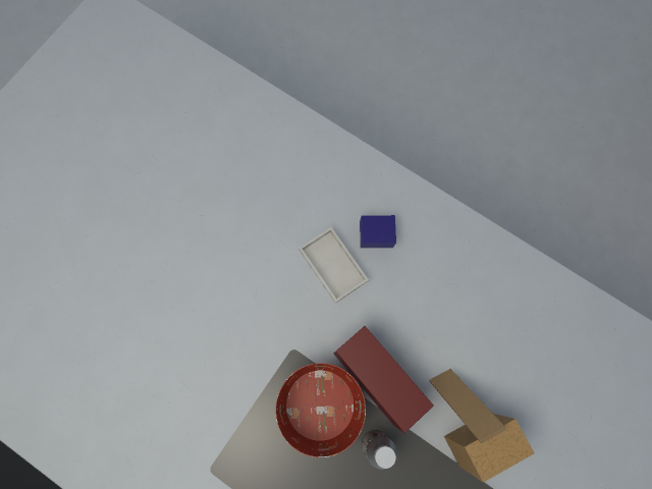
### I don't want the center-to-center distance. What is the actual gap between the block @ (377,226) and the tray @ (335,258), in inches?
1

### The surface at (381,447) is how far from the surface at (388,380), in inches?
4

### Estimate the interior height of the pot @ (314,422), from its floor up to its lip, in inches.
4

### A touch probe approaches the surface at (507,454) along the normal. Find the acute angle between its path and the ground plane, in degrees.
90

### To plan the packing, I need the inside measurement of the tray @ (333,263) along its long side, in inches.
4

